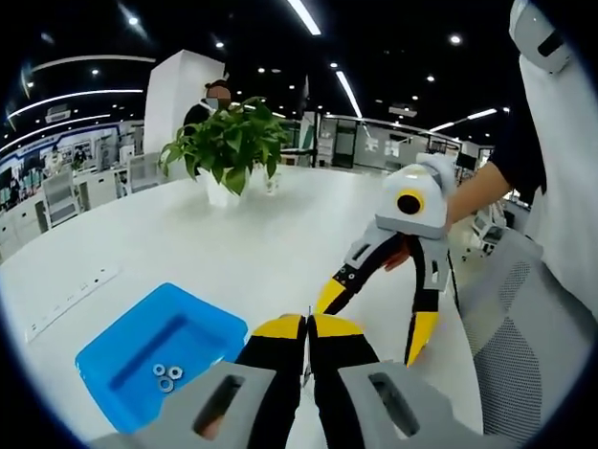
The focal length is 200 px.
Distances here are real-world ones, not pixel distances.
- line length the point at (149, 241) to the point at (180, 124): 117.1 inches
- true distance the point at (462, 207) to the point at (225, 358): 13.1 inches
- lens-to-point at (226, 225) distance: 19.0 inches
- more remote of the point at (225, 358) and the point at (434, 162): the point at (434, 162)
- the point at (462, 207) vs the point at (149, 241) closest: the point at (462, 207)
